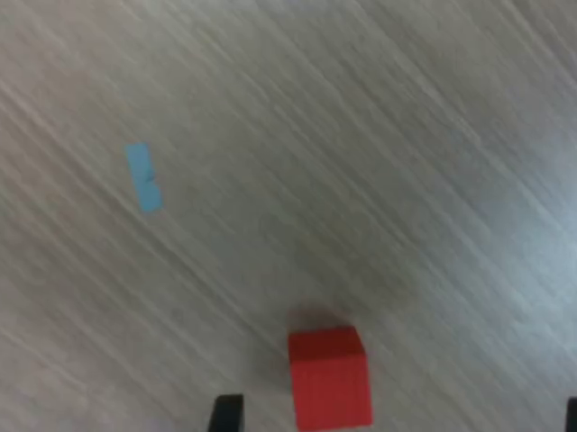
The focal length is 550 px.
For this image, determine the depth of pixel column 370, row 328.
~20.4 centimetres
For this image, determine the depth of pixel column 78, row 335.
~20.3 centimetres
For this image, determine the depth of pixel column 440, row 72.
~18.8 centimetres
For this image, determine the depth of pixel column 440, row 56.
~18.7 centimetres
